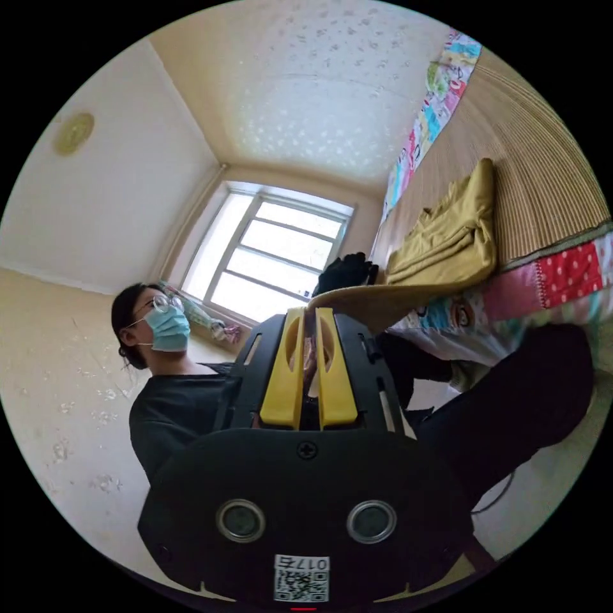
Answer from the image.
point (334, 189) distance from lens (metres): 1.95
estimated depth of point (249, 172) (metres): 2.10
farther of point (361, 172) and point (269, 244): point (269, 244)
line length point (269, 244) to point (361, 172) (metres): 1.46
estimated depth of point (243, 214) (metres): 2.30
spatial distance point (287, 174) to point (372, 199) (metres): 1.20
